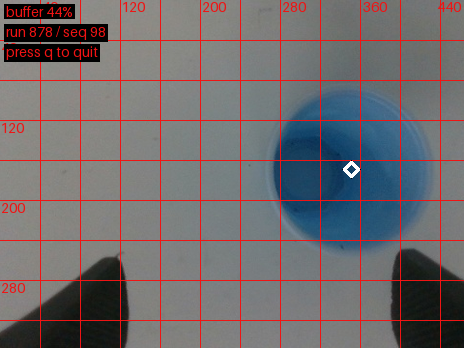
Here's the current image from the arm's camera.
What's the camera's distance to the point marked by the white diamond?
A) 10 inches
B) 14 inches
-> A) 10 inches
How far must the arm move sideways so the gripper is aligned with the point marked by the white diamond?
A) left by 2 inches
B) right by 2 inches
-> B) right by 2 inches
